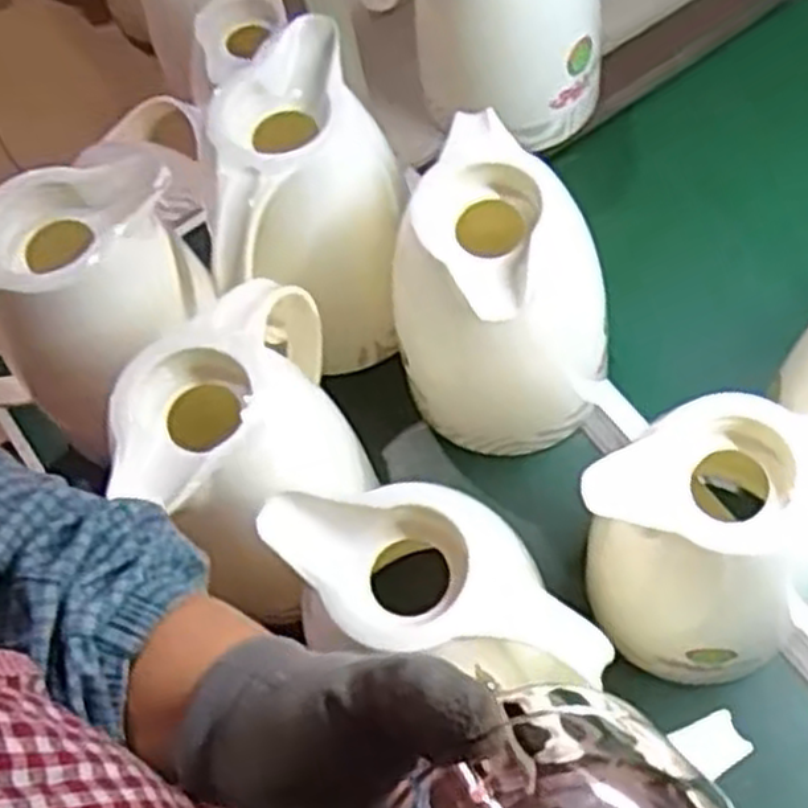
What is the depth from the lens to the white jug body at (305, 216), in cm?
68.9
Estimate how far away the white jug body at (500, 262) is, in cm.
66.1
